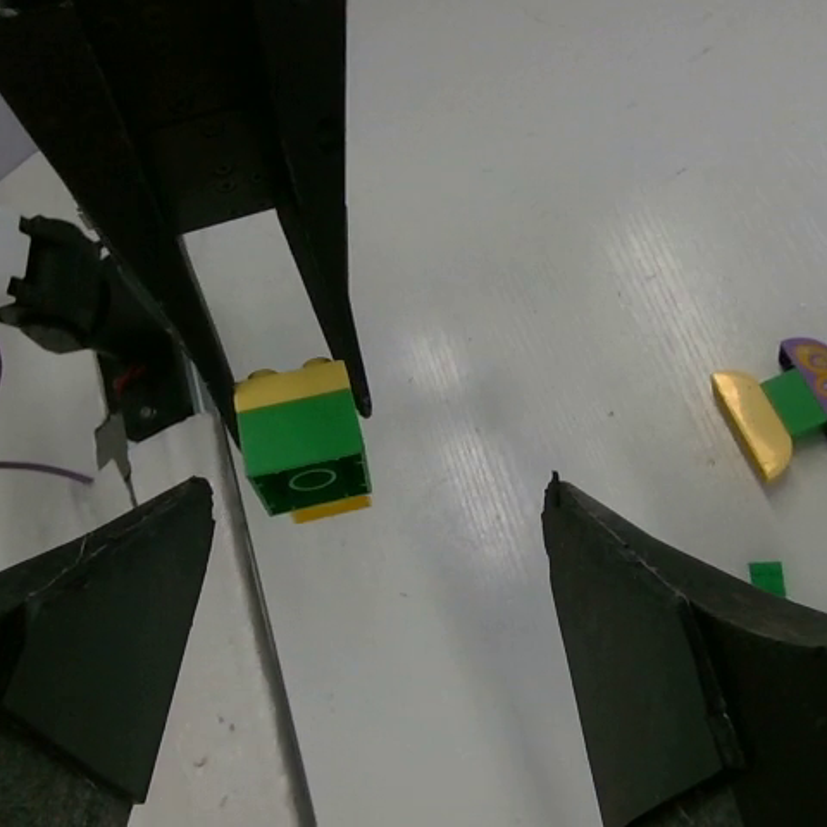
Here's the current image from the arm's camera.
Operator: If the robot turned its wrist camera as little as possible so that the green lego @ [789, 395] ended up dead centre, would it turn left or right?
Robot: Right
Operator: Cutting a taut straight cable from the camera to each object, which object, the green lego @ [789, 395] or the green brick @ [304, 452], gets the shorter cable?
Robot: The green brick
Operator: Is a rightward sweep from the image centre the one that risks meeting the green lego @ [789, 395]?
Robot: Yes
